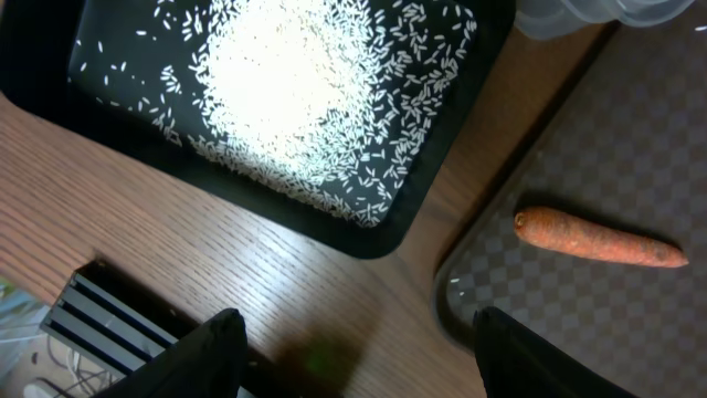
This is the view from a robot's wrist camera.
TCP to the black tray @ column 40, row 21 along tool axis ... 17.7 centimeters
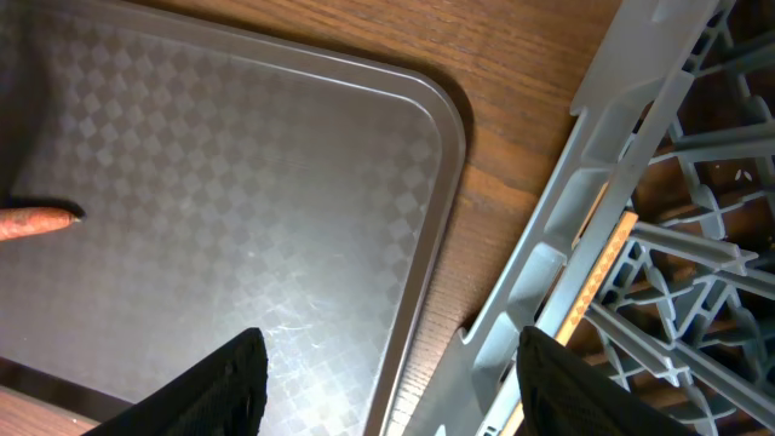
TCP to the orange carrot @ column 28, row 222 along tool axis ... 18.1 centimeters
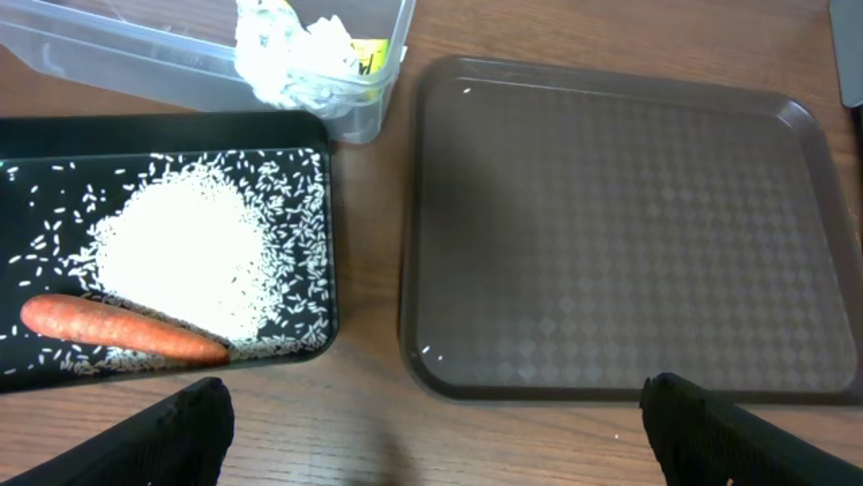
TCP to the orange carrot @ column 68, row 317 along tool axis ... 16.3 centimeters
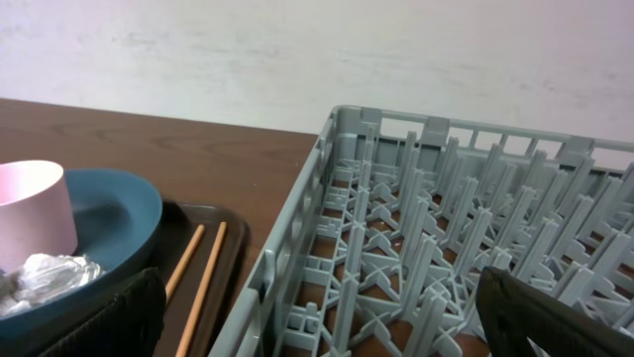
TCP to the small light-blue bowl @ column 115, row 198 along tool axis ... 24.9 centimeters
